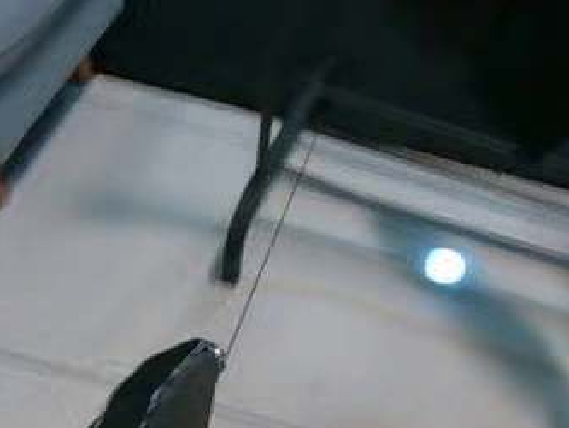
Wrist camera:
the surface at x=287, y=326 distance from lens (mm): 960
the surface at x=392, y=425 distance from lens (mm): 879
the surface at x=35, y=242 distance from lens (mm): 1042
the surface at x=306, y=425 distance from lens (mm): 867
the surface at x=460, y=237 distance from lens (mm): 1108
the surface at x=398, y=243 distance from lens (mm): 1089
